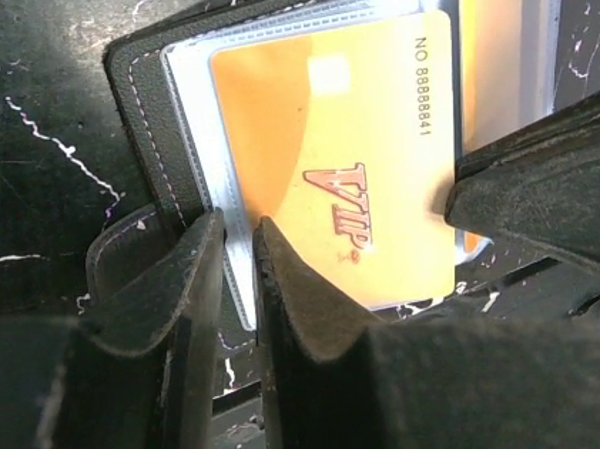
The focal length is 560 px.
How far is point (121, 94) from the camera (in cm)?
12.6
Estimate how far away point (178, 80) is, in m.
0.128
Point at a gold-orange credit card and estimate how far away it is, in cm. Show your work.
Position in the image: (339, 117)
Edge pixels: (241, 189), (453, 150)
Size in pixels = sqrt((453 - 241)^2 + (189 - 150)^2) = 216 px
Actual size ≈ 5.5 cm
Distance from the camera = focal length * actual size / size in pixels = 560 * 5.5 / 216 = 14.3 cm
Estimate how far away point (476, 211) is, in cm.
13.7
